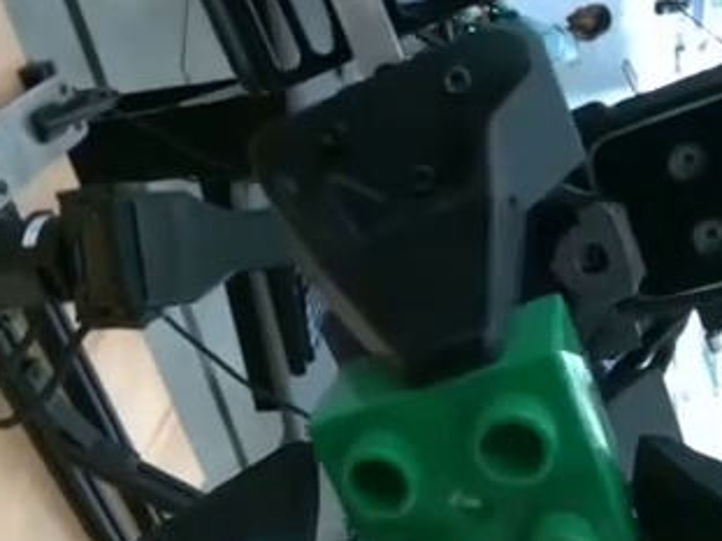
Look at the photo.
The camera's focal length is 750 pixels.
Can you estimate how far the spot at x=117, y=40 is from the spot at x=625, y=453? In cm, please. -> about 249.0 cm
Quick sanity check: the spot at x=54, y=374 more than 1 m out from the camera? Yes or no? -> no
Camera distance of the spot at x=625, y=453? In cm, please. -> about 14.8 cm
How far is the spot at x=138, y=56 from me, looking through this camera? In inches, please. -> about 98.8 in
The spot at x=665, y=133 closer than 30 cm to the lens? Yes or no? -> yes
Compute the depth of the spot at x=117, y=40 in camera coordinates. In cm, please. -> about 239.2 cm
